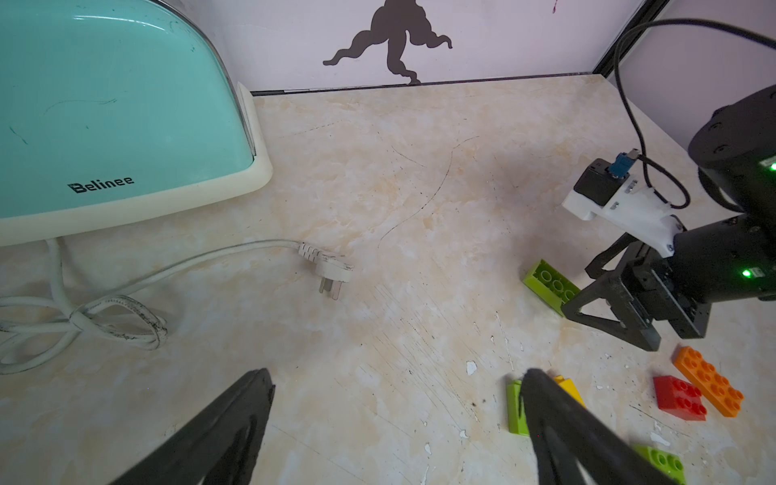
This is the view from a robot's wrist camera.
(1) How far is the fingertip position from the small green brick at [556, 290]?
Solution: 300 mm from the fingertips.
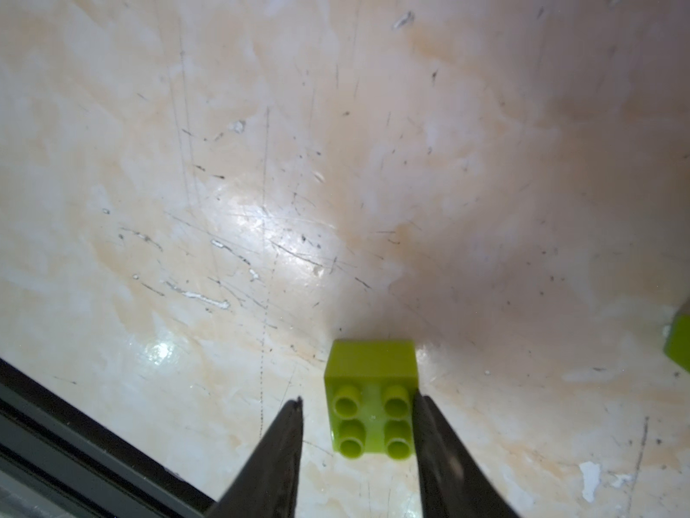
(2) How far is the fingertip position from the small lime-green brick at [371, 374]?
Solution: 13 mm from the fingertips.
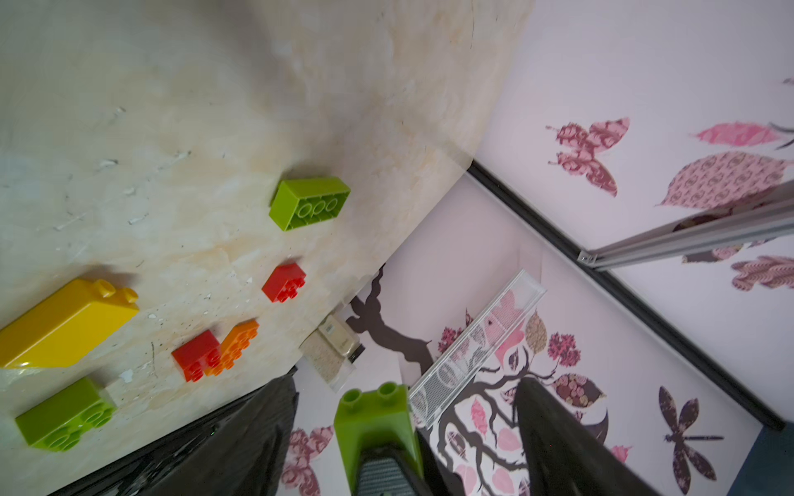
(3) How far is the fingertip position from the small green brick at [373, 414]?
Solution: 27 mm from the fingertips.
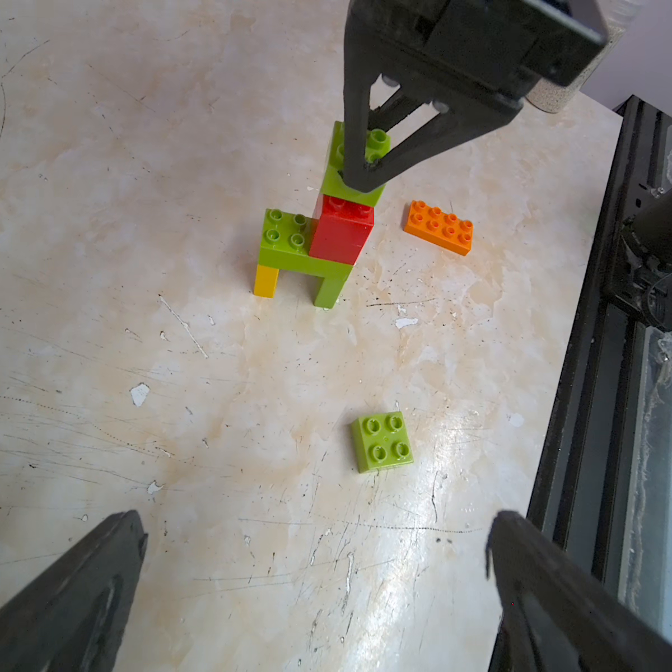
(4) How far is the fingertip position from the green brick at [288, 229]?
Solution: 189 mm from the fingertips.
